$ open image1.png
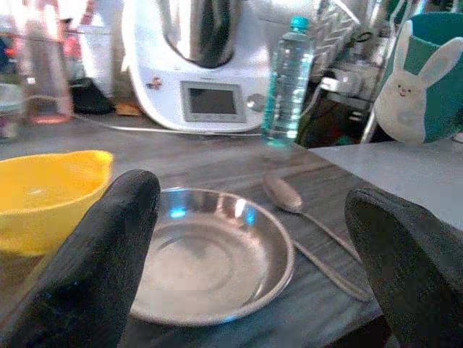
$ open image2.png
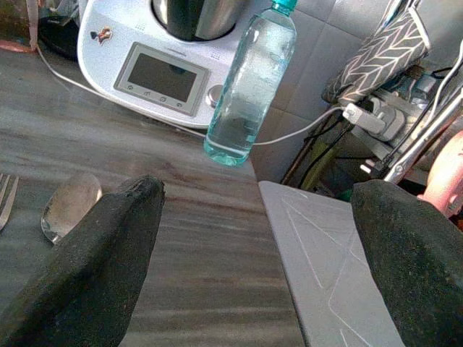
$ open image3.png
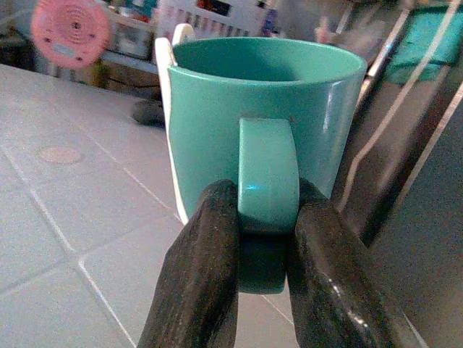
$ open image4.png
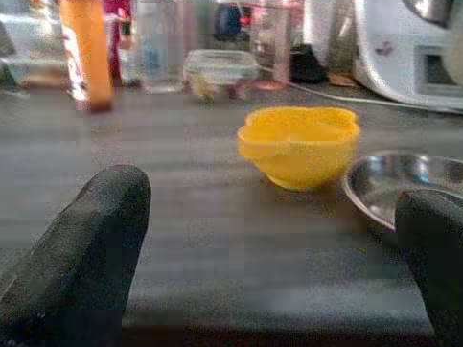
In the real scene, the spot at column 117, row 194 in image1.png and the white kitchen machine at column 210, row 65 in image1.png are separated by 55cm, point to point.
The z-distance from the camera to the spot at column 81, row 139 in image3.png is 43cm.
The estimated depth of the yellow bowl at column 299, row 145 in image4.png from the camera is 31cm.
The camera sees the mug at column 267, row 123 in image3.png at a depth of 9cm.
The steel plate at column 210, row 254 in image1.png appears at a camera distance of 26cm.
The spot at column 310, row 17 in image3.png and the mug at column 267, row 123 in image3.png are 100cm apart.
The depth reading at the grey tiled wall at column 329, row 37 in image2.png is 73cm.
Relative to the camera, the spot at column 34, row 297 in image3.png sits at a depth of 19cm.
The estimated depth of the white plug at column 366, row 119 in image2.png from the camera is 53cm.
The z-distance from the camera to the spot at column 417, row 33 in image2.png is 53cm.
